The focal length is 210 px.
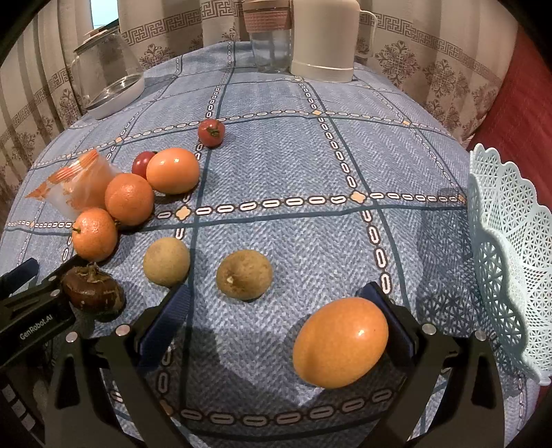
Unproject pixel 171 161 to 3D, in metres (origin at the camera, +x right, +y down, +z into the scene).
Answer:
(-0.071, -0.045, 0.131)

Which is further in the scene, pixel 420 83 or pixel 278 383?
pixel 420 83

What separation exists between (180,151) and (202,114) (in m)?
0.119

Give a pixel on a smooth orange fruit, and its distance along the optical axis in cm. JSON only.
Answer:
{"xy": [340, 343], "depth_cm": 6.4}

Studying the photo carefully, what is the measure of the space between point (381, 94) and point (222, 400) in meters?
0.419

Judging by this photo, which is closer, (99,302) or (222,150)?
(99,302)

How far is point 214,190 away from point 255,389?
133mm

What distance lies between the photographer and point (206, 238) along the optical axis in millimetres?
130

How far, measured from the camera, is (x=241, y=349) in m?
0.091

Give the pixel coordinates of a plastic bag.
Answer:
(78, 184)

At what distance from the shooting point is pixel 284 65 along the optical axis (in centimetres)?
33.2

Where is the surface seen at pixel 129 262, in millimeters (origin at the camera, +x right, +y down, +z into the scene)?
(-99, 25, 120)

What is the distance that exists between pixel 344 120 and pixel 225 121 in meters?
0.132

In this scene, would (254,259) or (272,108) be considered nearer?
(254,259)

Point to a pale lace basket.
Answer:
(511, 248)

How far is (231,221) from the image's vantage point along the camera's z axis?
13.6 cm

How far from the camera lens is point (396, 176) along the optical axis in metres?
0.159

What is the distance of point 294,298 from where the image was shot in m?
0.108

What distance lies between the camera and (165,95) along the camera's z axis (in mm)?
283

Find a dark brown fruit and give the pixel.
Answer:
(93, 289)

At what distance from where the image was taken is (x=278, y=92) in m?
0.248
